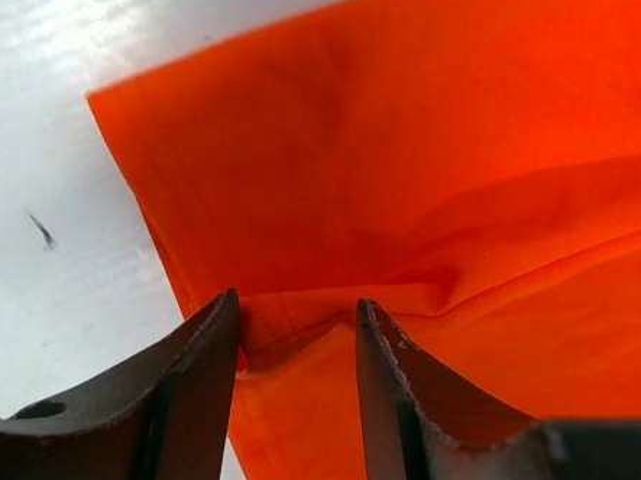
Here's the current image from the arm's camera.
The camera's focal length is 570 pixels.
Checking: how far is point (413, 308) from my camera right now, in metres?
0.197
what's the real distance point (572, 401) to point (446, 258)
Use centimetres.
9.7
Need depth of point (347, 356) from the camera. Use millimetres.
208
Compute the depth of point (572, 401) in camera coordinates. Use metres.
0.237
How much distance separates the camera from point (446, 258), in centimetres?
19.6
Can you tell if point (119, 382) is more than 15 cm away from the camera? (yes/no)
No
